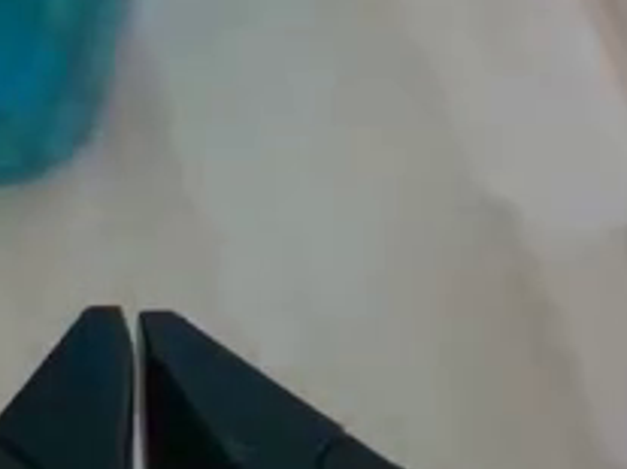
Input: Depth reading at the spot at pixel (56, 222)? Roughly is fine. Tell me briefly.
Output: Somewhere near 32cm.
Input: Which of the two, the spot at pixel (204, 367) or the spot at pixel (125, 98), is further from the camera? Tell me briefly.
Output: Farther: the spot at pixel (125, 98)
Input: I'm checking: the spot at pixel (592, 264) further than 20cm from the camera? Reply YES or NO.
Output: YES
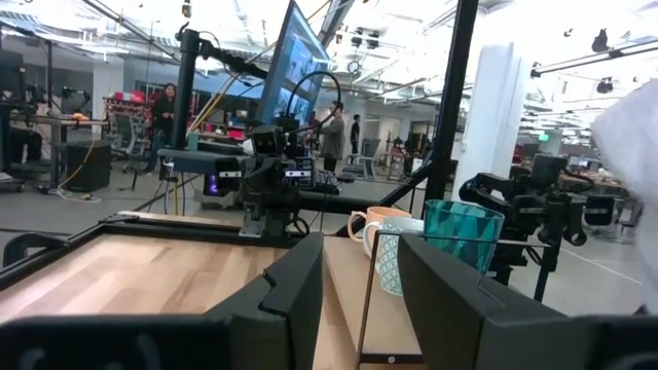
Input: Depth reading at the spot at pixel (53, 62)? Roughly is fine. Tell me briefly.
Output: Somewhere near 393cm.
Input: Which of the two, the spot at pixel (355, 99) or the spot at pixel (323, 311), is further from the camera? Tell me briefly.
Output: Farther: the spot at pixel (355, 99)
Input: I'm checking: the spot at pixel (608, 67) further than 270cm from the camera? Reply YES or NO.
Output: YES
